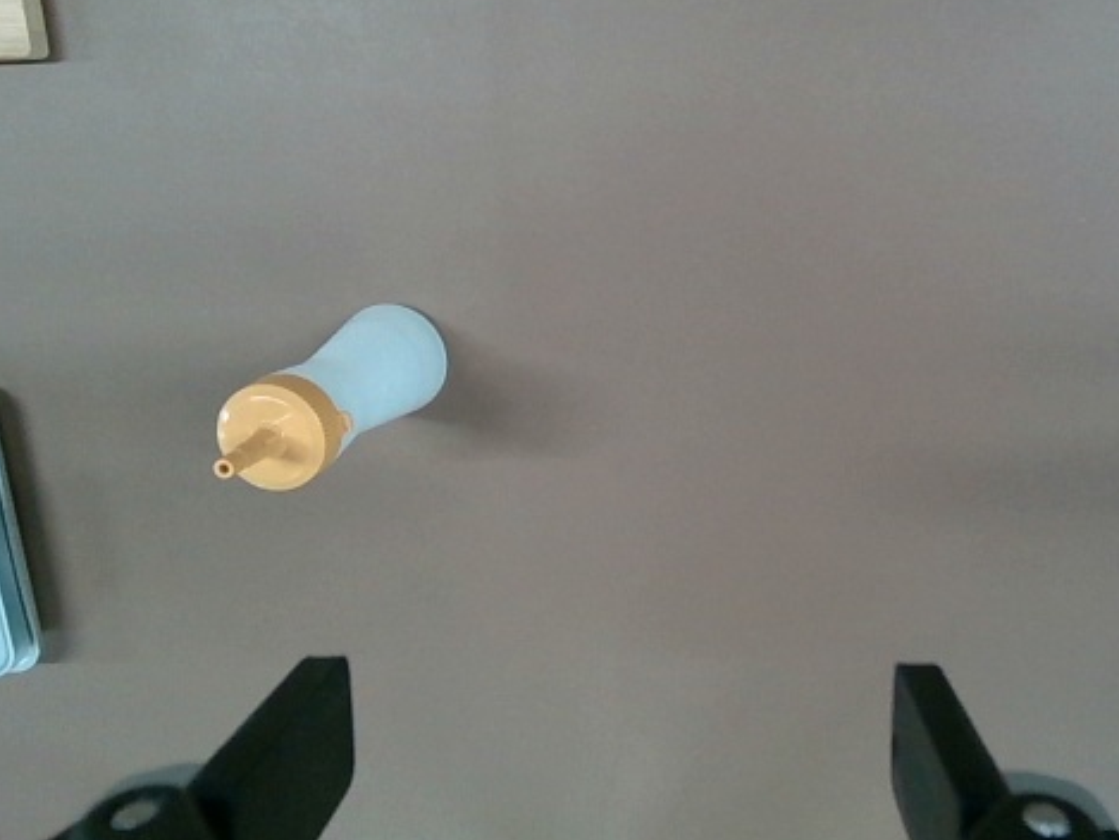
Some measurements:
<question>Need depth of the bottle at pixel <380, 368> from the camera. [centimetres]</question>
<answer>Around 50 centimetres.</answer>
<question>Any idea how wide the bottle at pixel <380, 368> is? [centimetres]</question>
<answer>Probably around 5 centimetres.</answer>
